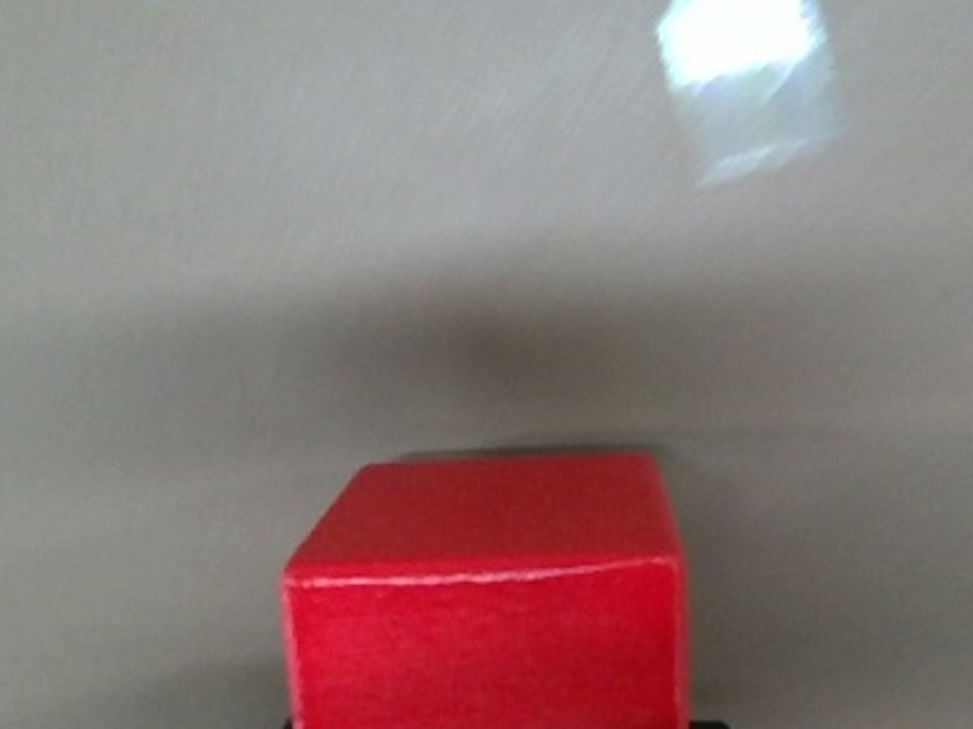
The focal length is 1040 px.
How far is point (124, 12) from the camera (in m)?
0.166
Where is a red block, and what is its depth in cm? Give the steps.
Location: (483, 609)
Edge pixels: (291, 689), (685, 674)
Size in pixels = √((685 - 291)² + (689 - 674)²) = 394 px
Actual size ≈ 5.0 cm
Depth = focal length · actual size / size in pixels = 1040 · 5.0 / 394 = 13.2 cm
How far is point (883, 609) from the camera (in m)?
0.184
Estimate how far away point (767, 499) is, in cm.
18.1
